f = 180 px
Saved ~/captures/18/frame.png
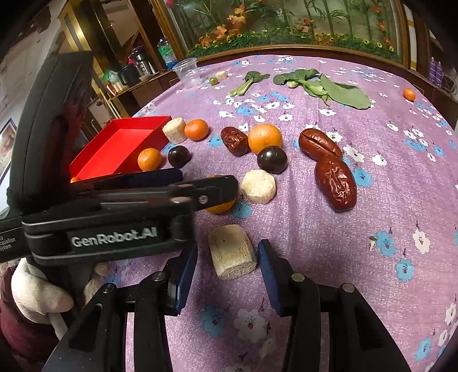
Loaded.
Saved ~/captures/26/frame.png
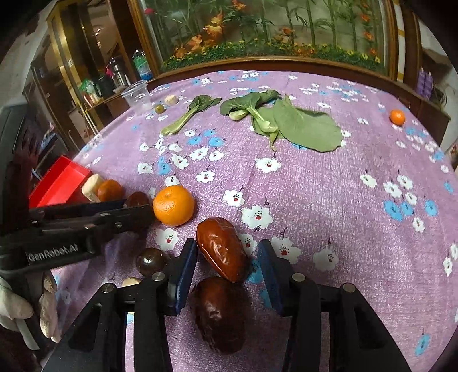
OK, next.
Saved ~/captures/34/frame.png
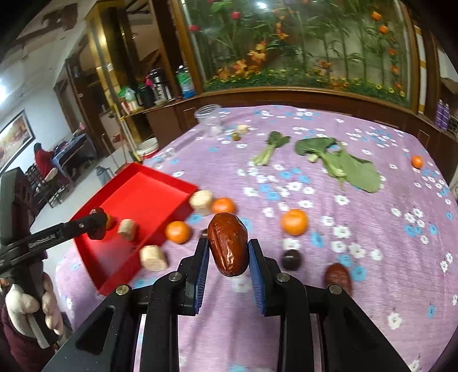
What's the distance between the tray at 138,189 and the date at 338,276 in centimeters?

About 40.5 centimeters apart.

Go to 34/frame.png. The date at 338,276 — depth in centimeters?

Its depth is about 14.6 centimeters.

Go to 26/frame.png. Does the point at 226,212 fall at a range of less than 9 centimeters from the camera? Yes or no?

no

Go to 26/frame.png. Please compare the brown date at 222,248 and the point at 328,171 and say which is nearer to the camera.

The nearer one is the brown date at 222,248.

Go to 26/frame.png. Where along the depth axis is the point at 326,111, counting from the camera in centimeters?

Around 24.3 centimeters.

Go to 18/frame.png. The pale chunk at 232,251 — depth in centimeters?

11.0 centimeters from the camera.

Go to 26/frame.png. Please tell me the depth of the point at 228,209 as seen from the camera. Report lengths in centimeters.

Roughly 15.3 centimeters from the viewpoint.

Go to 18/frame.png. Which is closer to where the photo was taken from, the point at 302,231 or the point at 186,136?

Pretty sure it's the point at 302,231.

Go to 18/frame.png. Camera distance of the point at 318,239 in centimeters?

About 11.8 centimeters from the camera.

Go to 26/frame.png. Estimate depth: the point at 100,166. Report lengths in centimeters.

27.0 centimeters.

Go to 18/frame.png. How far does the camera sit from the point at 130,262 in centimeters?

Somewhere near 15.0 centimeters.

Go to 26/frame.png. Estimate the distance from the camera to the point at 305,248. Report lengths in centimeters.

Maybe 11.9 centimeters.

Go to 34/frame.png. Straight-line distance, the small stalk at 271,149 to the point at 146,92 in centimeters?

Estimated: 161.0 centimeters.

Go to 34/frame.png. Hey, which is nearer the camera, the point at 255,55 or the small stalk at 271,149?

The small stalk at 271,149 is closer.

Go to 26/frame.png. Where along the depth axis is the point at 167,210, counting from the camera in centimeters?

About 13.8 centimeters.

